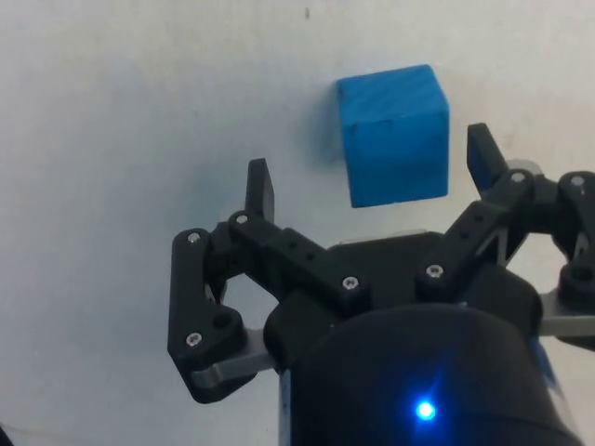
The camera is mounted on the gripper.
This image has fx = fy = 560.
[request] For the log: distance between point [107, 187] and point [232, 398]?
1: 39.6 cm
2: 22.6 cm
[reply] 2
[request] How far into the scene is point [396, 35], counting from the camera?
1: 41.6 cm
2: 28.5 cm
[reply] 2
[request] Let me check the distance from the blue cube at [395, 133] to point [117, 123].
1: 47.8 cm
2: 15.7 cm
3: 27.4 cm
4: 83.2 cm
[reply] 2
